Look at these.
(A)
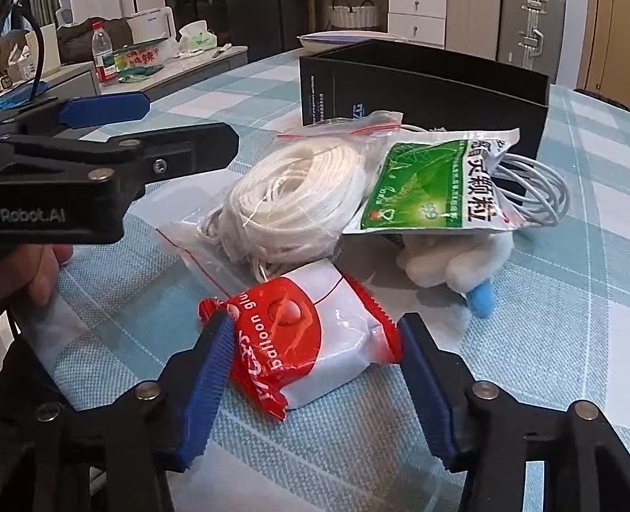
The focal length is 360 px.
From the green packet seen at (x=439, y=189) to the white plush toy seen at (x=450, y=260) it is 0.028 meters.
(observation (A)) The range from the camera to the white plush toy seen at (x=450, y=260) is 0.131 meters.
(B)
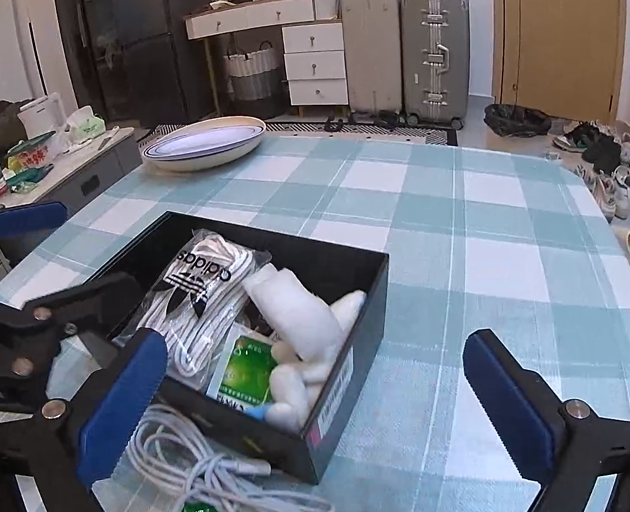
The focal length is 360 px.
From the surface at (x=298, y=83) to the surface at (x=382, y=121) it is 0.523 meters.
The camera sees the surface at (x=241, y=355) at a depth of 0.214 meters.
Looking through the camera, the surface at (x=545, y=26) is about 1.533 meters away.
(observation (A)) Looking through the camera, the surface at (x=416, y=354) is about 0.097 meters away.
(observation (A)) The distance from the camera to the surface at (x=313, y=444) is 0.114 meters.
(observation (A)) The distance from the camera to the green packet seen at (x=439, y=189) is 0.133 meters.
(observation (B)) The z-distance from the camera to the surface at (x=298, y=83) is 1.876 meters.
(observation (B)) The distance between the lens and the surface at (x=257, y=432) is 0.141 meters.
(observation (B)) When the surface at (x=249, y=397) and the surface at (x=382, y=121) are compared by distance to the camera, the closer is the surface at (x=249, y=397).
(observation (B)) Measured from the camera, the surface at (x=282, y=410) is 0.149 meters away.
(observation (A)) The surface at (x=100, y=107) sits 0.176 meters from the camera.
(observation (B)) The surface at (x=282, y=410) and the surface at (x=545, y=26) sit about 2.460 meters from each other.
